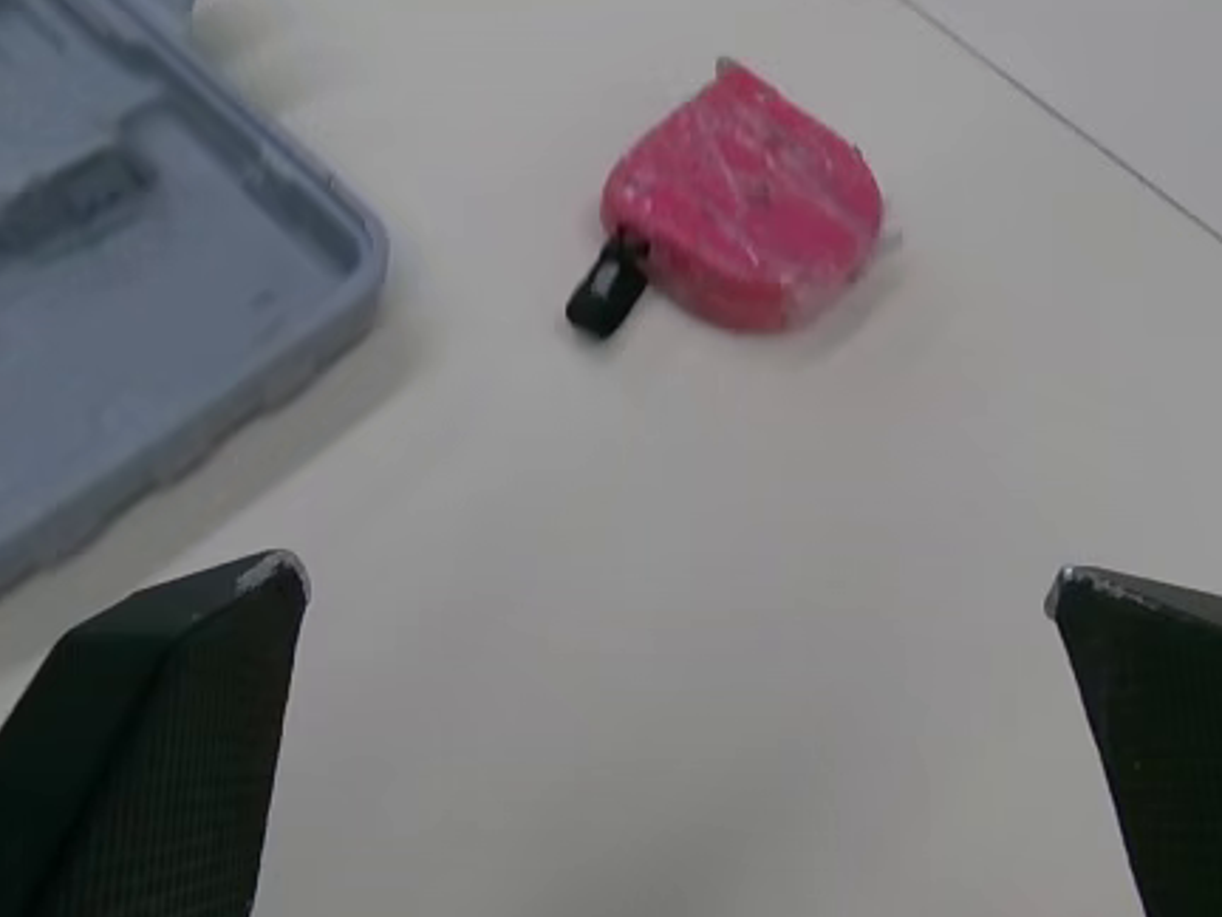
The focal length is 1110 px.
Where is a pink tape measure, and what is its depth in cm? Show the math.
Position in the image: (742, 205)
Endpoints: (617, 165), (818, 311)
Apparent size = √((818 − 617)² + (311 − 165)²) = 248 px
True size ≈ 5.5 cm
Depth = focal length × true size ÷ apparent size = 1110 × 5.5 ÷ 248 = 24.6 cm
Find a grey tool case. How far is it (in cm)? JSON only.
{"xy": [12, 261], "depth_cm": 22.2}
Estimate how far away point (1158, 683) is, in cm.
8.4
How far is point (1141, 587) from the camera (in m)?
0.091
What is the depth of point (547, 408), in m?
0.229
